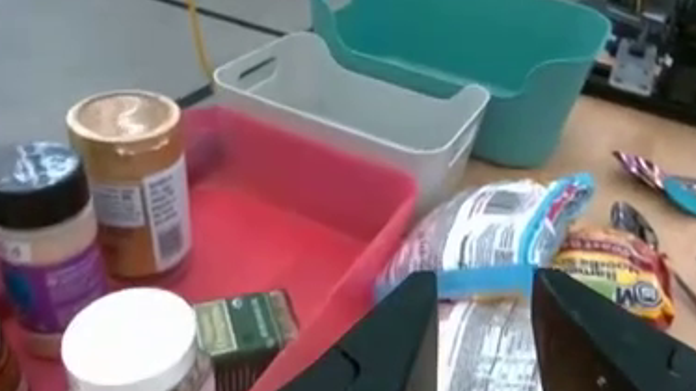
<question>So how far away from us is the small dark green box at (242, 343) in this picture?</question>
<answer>The small dark green box at (242, 343) lies at roughly 30.7 cm from the camera.</answer>
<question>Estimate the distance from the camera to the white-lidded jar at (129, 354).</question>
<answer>Along the camera's viewing axis, the white-lidded jar at (129, 354) is 22.0 cm out.</answer>
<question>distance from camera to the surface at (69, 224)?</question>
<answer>The range from the camera to the surface at (69, 224) is 30.4 cm.</answer>
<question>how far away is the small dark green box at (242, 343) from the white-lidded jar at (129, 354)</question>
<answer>The distance separating the white-lidded jar at (129, 354) and the small dark green box at (242, 343) is roughly 9.3 cm.</answer>
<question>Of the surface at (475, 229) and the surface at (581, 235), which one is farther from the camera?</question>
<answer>Of the surface at (581, 235) and the surface at (475, 229), the more distant from the viewpoint is the surface at (581, 235).</answer>
